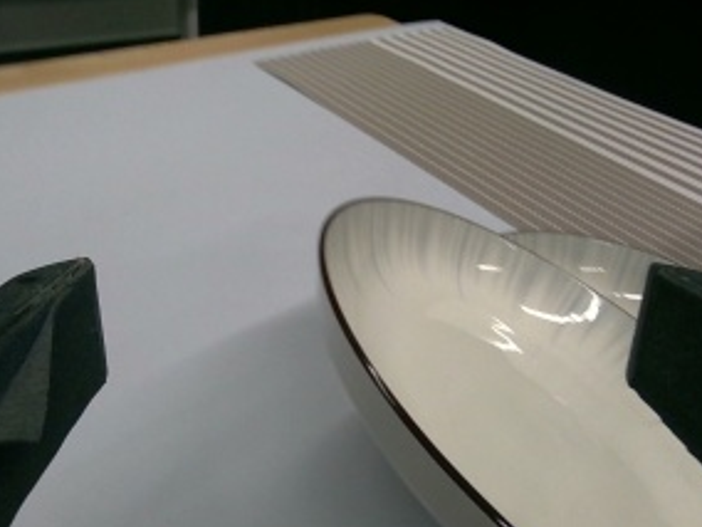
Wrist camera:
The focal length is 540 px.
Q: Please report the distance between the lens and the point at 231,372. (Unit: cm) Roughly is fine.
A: 22 cm
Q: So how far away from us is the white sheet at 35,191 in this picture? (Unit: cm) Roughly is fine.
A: 29 cm
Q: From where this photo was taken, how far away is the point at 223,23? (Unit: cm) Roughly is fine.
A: 171 cm
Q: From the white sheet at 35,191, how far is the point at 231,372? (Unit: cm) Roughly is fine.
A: 17 cm
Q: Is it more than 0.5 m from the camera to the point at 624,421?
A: no
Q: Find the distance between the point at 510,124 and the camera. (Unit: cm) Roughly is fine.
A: 46 cm
